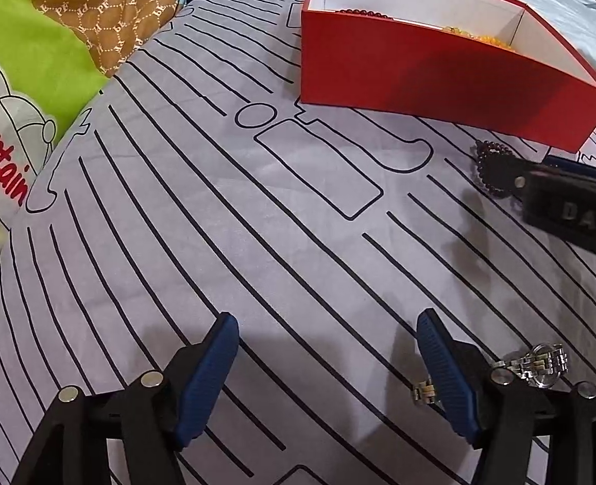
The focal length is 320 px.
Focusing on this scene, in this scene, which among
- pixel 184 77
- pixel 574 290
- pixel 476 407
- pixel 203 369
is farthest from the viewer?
pixel 184 77

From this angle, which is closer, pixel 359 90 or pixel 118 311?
pixel 118 311

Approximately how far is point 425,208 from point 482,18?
0.273 metres

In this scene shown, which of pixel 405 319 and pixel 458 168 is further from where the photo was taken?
pixel 458 168

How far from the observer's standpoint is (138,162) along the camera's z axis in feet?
0.559

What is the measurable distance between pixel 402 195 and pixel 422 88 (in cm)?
7.2

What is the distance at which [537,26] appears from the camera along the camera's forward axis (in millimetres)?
196

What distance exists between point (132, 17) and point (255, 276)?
37.3cm

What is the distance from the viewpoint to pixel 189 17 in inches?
10.69

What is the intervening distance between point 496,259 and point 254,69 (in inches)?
8.10

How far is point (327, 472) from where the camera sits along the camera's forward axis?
10.1cm

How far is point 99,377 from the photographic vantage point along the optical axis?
0.117m

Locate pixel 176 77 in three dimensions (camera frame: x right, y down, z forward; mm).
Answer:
(-96, -125, 209)

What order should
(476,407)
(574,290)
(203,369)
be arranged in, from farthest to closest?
(574,290), (203,369), (476,407)

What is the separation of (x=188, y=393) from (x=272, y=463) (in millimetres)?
60

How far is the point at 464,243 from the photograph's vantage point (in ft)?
0.479

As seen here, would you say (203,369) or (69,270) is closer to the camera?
(203,369)

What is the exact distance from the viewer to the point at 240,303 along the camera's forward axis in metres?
0.135

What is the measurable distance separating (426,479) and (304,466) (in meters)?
0.051

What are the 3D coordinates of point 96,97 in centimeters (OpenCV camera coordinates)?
(-17.4, -11.8, 20.7)

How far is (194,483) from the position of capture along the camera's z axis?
0.322 ft

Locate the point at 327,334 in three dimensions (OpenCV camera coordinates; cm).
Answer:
(1.2, 3.8, 12.9)

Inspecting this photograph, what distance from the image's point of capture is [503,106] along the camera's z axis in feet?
0.531
